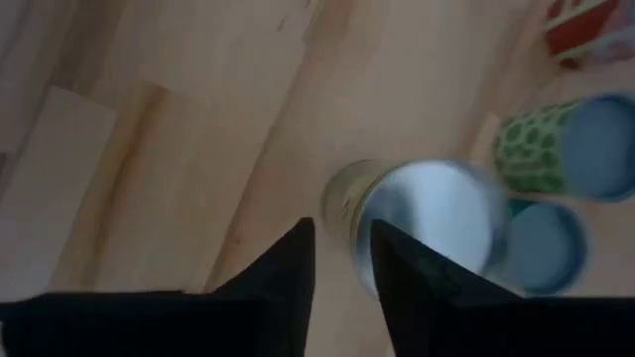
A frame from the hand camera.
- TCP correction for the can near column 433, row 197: 36 millimeters to the right, then 4 millimeters up.
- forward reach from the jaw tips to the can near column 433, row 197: 25 millimeters.
